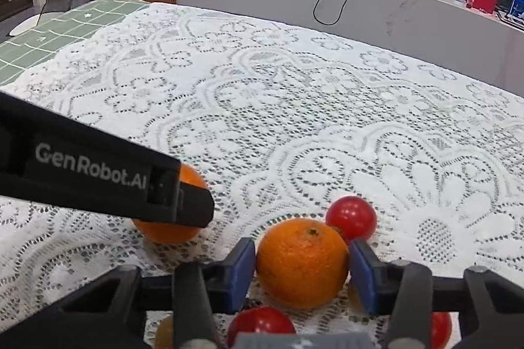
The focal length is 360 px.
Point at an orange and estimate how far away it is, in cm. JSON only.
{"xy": [302, 258], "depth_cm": 13.1}
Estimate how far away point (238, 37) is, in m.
0.42
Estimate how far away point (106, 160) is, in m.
0.08
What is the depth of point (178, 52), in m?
0.37
